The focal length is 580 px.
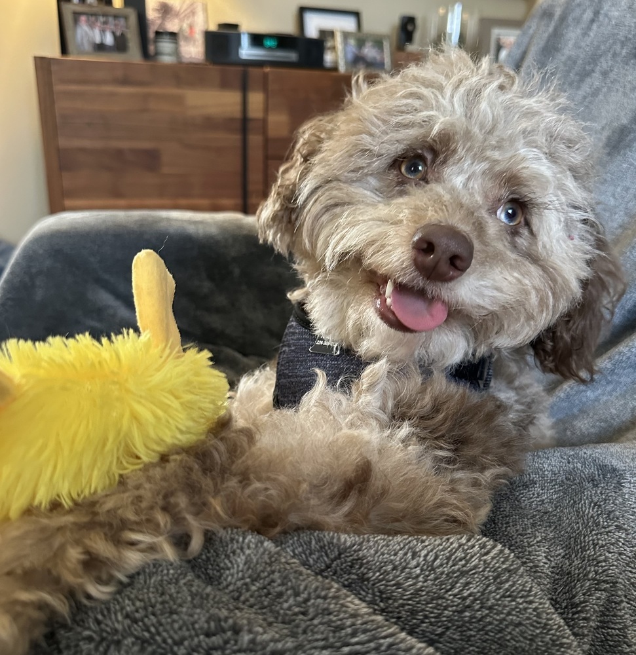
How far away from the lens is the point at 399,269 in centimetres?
85

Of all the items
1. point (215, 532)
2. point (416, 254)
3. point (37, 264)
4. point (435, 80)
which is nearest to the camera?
point (215, 532)

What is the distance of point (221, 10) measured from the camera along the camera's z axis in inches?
134

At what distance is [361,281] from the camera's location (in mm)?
945

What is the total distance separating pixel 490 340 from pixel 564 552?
40 cm

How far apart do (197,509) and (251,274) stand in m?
1.18

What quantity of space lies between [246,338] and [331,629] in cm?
127

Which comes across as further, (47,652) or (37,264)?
(37,264)

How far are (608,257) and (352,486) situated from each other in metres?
0.74

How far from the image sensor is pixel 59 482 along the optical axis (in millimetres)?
480

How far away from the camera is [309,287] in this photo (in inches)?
42.6

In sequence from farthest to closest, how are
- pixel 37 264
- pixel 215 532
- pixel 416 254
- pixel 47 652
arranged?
pixel 37 264
pixel 416 254
pixel 215 532
pixel 47 652

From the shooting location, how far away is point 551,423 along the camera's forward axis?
3.89ft

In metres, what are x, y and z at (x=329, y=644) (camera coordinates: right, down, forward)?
(0.01, 0.24, 0.44)

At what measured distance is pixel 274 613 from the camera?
1.52 feet

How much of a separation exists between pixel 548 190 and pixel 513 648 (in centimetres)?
72

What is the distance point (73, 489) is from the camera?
1.61ft

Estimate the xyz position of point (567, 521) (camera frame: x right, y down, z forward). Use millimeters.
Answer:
(310, 241, 718)

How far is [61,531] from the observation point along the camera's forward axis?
0.47 m

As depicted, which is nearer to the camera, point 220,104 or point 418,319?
point 418,319

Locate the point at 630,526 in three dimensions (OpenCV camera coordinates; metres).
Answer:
(0.37, 0.24, 0.68)

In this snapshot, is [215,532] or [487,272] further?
[487,272]

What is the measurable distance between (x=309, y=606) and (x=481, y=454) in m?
0.37
